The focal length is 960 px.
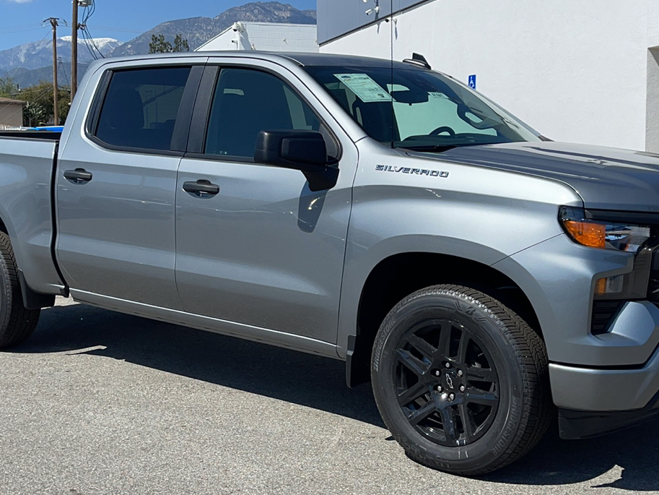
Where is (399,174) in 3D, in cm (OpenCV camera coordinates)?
(33, -34, 448)

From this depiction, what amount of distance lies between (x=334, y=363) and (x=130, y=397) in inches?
61.5

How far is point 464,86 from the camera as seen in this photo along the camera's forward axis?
19.9ft

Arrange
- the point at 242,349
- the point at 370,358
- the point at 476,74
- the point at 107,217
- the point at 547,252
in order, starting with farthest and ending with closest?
1. the point at 476,74
2. the point at 242,349
3. the point at 107,217
4. the point at 370,358
5. the point at 547,252

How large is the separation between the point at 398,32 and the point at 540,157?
57.0 ft

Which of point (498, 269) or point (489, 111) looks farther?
point (489, 111)

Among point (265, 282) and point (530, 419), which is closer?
point (530, 419)

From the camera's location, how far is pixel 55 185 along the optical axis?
6.02 metres

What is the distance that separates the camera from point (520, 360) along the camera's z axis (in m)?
4.06

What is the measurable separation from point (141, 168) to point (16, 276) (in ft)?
4.98

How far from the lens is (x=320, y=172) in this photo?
4.72 m

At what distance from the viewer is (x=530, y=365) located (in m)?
4.06

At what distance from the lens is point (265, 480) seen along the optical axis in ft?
14.2

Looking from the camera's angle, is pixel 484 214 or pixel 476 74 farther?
pixel 476 74

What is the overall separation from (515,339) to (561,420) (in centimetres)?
40

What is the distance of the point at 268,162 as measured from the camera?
183 inches

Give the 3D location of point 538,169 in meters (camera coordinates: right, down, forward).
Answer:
(0.91, -0.34, 4.21)

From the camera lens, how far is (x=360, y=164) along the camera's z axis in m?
4.65

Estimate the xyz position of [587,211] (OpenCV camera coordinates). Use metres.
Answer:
(1.05, -0.15, 3.91)

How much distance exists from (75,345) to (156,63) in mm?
2332

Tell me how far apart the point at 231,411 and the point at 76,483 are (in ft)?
4.17

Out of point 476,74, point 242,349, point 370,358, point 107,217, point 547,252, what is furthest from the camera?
point 476,74

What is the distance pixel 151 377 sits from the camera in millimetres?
6115
